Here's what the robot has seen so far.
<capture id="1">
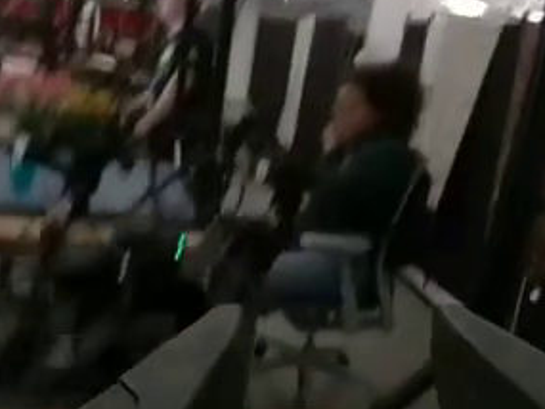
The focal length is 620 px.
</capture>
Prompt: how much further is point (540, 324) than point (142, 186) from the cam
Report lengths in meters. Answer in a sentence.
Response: The range offset of point (540, 324) beyond point (142, 186) is 0.78 m.

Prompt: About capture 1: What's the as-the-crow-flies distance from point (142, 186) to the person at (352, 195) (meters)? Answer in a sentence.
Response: The distance from point (142, 186) to the person at (352, 195) is 0.74 m.

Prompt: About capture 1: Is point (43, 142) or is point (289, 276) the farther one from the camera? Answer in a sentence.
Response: Of point (43, 142) and point (289, 276), the one farther from the camera is point (289, 276).

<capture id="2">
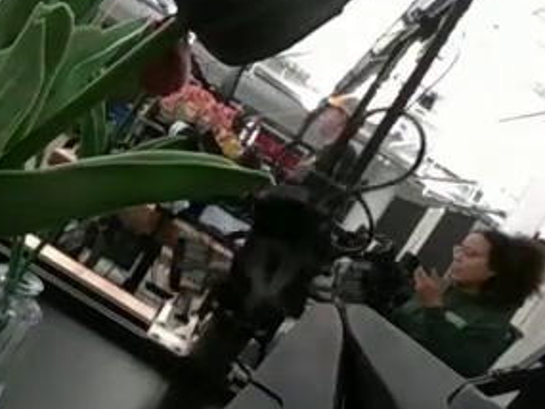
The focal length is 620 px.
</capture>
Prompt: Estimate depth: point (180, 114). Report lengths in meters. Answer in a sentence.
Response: The range from the camera to point (180, 114) is 2.27 m.

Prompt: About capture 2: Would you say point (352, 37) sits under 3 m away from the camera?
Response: no

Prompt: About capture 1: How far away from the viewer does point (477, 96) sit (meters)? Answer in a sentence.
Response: The picture puts point (477, 96) at a depth of 3.37 m.

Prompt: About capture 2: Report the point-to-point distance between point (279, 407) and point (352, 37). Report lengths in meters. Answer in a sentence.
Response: Taking depth into account, point (279, 407) and point (352, 37) are 4.94 m apart.

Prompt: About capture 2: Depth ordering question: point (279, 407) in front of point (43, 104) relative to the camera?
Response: yes

